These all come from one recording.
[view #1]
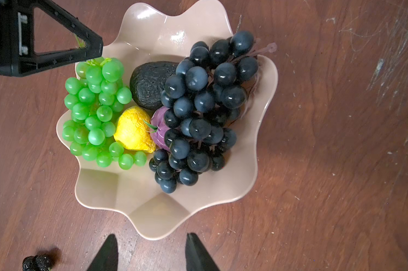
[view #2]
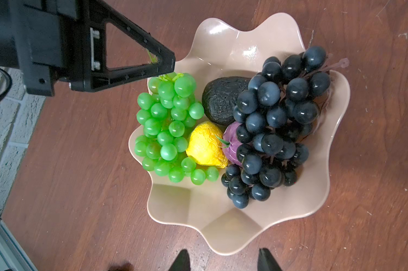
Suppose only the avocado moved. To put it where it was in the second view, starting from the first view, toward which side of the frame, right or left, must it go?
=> Right
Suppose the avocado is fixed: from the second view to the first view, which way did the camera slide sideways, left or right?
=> Right
